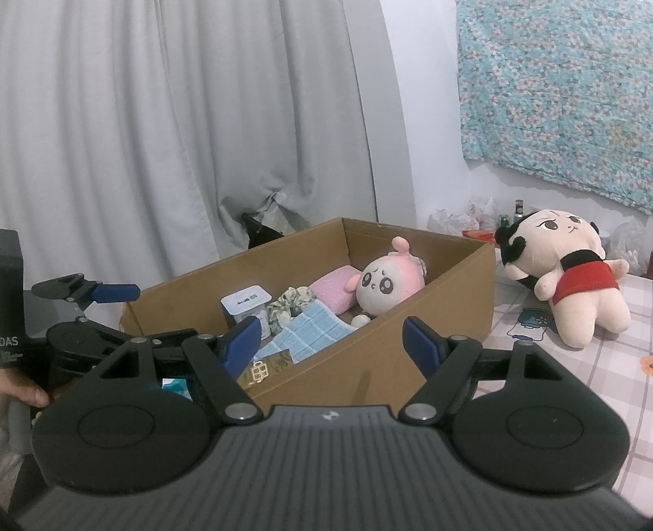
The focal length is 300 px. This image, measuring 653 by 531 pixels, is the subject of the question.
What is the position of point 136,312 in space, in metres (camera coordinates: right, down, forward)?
(-0.239, 0.078, 0.312)

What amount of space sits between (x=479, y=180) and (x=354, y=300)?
162.3 cm

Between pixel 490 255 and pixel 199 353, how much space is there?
291mm

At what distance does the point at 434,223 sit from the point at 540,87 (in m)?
0.991

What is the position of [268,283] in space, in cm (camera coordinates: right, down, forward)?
(-8.8, 4.8, 42.1)

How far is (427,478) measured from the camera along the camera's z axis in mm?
39

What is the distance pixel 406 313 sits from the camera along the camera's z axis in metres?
0.210

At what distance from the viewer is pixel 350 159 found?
1.629 meters

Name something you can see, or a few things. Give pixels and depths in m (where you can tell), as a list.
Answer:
- pink round plush (388, 282): 0.350 m
- checked bedsheet (592, 368)
- cardboard box (381, 361): 0.202 m
- blue towel (314, 331): 0.354 m

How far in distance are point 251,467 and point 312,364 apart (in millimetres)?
135

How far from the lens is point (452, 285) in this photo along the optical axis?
0.243m

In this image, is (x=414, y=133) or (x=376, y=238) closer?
(x=376, y=238)

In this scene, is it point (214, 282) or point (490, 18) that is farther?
point (490, 18)

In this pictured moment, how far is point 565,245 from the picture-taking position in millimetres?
277

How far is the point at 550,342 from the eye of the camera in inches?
9.68

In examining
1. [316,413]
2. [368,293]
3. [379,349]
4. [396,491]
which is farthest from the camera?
[368,293]

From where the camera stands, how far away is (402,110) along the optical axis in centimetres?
135.3

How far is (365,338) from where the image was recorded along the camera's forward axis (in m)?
0.190
